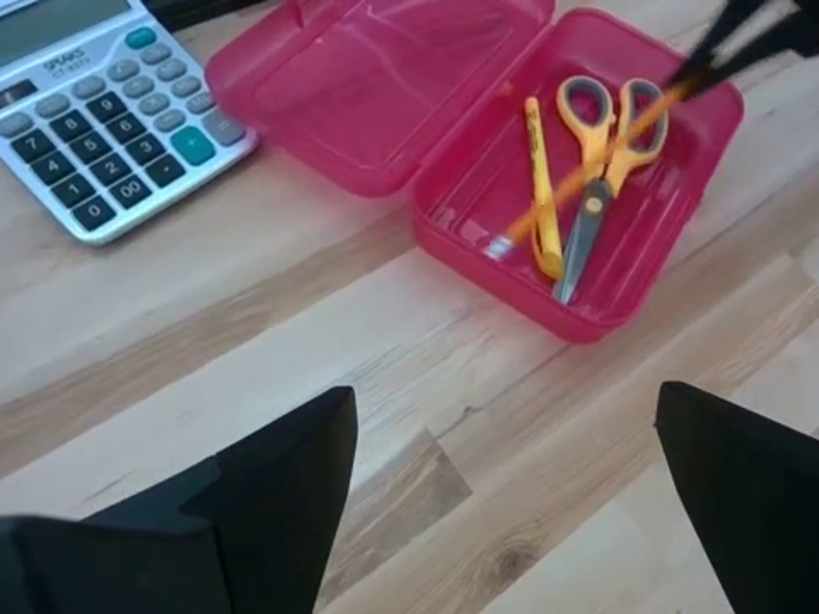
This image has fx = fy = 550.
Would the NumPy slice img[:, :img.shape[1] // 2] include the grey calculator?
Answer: yes
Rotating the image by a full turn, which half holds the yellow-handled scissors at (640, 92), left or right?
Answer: right
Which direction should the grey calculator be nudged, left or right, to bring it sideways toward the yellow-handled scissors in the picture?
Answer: right
